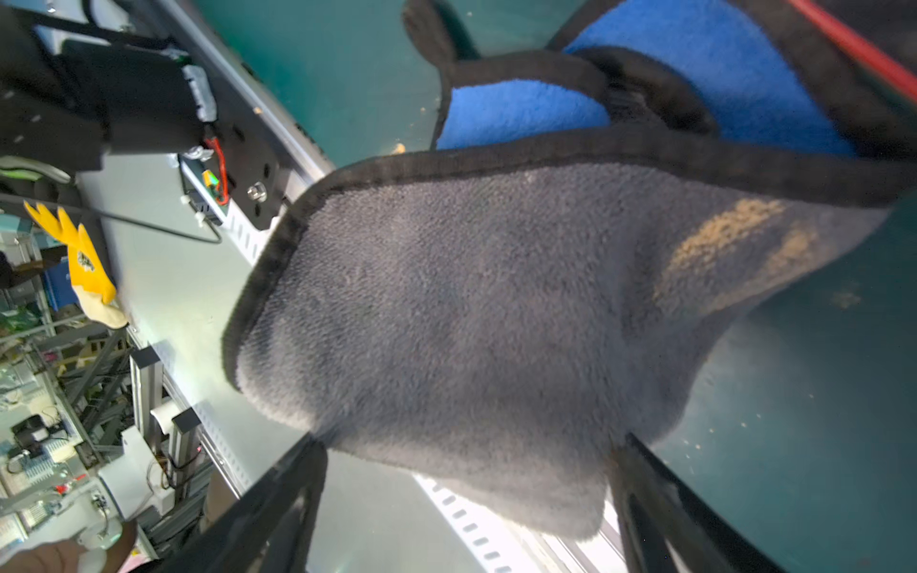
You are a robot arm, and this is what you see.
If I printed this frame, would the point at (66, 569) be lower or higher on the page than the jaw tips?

lower

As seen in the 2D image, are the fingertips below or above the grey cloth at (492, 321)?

below

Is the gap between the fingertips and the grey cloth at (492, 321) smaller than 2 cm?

nope

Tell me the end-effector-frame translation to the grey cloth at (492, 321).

0.9 cm right, 3.3 cm up, 1.8 cm forward

